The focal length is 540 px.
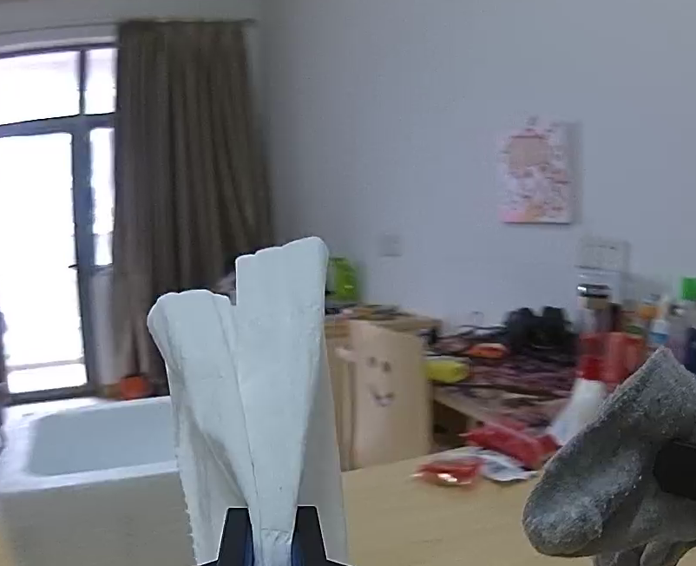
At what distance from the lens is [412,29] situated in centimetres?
205.6

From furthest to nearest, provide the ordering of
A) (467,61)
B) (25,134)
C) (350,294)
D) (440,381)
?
(25,134) → (350,294) → (467,61) → (440,381)

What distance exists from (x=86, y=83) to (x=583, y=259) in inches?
138.04

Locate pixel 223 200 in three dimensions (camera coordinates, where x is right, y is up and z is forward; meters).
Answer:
(-0.860, 0.602, 3.695)

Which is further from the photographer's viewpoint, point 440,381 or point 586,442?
point 440,381

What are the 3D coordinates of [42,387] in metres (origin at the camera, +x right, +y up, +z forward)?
(-2.172, -0.689, 3.325)

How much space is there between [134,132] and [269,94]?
38.52 inches

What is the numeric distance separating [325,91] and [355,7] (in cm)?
55.1

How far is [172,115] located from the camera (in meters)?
3.525

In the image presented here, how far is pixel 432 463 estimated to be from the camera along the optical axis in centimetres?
64.7

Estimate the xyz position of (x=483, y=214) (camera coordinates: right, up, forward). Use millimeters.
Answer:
(464, 242, 1785)

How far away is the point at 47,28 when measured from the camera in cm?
311.7

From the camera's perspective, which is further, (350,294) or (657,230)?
(350,294)

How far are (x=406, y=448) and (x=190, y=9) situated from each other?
12.120 feet

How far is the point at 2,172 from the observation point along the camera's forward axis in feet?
10.356

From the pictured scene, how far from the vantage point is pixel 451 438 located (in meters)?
1.123

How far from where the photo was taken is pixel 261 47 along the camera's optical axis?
3748mm

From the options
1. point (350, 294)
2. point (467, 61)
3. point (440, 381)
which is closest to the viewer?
point (440, 381)

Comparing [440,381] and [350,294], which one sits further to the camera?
[350,294]

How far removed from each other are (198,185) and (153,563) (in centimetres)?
356.5

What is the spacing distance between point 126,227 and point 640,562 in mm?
3636

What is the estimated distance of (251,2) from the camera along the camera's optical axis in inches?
148.65

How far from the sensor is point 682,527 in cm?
15.4
